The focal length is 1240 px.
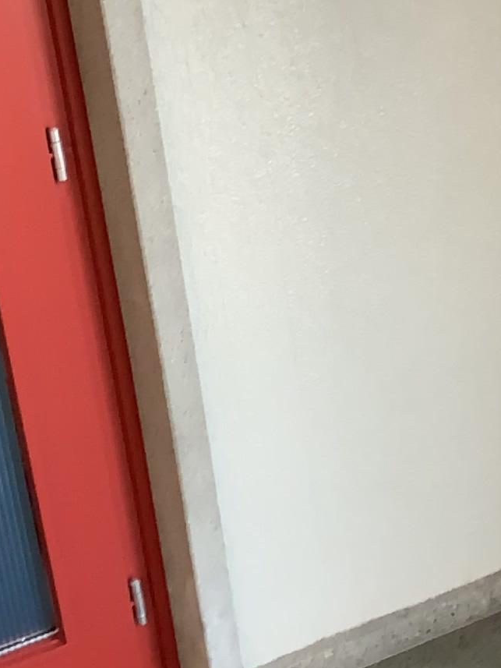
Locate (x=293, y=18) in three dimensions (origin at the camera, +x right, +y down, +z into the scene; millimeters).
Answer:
(73, -536, 2072)

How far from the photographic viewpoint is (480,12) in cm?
222

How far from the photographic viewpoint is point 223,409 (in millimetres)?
2258

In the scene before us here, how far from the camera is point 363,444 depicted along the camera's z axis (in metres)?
2.41

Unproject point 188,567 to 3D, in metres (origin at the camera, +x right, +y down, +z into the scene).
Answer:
(-0.11, 0.42, 2.33)

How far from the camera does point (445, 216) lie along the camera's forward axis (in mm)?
2322

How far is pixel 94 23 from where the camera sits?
194cm

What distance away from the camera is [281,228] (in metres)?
2.19

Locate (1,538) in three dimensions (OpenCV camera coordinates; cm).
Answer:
(-44, 35, 224)

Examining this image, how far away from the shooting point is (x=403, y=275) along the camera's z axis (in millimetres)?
2325

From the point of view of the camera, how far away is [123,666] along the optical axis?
2.42 meters

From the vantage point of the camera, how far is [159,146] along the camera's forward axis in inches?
80.3
